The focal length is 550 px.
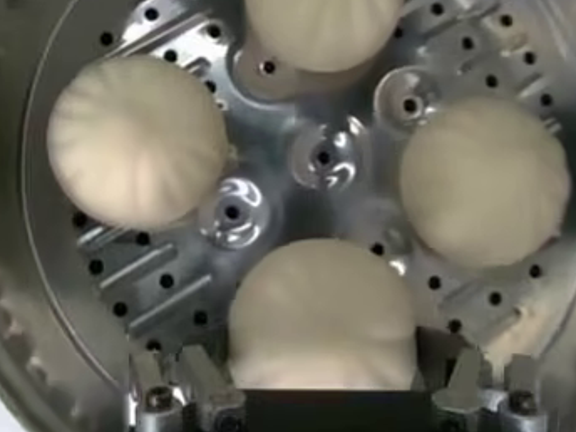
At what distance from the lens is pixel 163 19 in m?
0.267

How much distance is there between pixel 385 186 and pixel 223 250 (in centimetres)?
8.3

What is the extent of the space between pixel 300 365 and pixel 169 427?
8.7 centimetres

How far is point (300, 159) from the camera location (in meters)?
0.263

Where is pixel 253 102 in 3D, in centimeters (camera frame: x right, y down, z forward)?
(-1.6, -5.5, 26.6)

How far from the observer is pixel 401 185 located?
10.01 inches

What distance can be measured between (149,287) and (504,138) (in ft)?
0.561

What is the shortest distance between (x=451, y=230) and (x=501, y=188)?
0.090 feet

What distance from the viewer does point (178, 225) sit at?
10.26 inches

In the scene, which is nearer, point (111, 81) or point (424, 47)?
point (111, 81)

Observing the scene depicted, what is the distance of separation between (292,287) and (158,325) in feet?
0.233

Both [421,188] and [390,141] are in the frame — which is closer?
[421,188]

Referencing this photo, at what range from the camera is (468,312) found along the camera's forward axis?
264mm

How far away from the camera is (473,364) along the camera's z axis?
0.177m

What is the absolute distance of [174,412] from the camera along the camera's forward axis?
0.144 m

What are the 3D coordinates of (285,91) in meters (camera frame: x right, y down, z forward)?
(-0.001, -0.060, 0.265)

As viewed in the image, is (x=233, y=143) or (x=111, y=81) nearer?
(x=111, y=81)

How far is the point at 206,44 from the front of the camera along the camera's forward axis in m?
0.268

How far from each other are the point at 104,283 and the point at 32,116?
8.4 cm

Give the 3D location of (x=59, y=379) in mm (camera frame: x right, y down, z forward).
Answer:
(-95, 68, 230)

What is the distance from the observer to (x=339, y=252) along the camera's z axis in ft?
0.777
